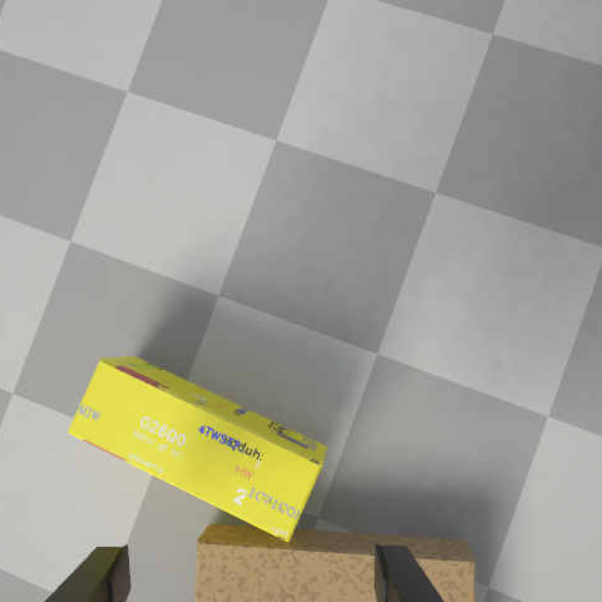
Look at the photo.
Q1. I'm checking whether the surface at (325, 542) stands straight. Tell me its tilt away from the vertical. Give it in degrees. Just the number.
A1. 0

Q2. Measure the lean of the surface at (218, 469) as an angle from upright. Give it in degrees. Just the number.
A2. 90

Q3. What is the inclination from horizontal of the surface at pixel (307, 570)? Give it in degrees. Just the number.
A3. 0

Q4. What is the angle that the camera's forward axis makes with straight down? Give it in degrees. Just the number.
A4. 6

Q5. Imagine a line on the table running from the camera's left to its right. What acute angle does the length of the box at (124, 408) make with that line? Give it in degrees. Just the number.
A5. 24

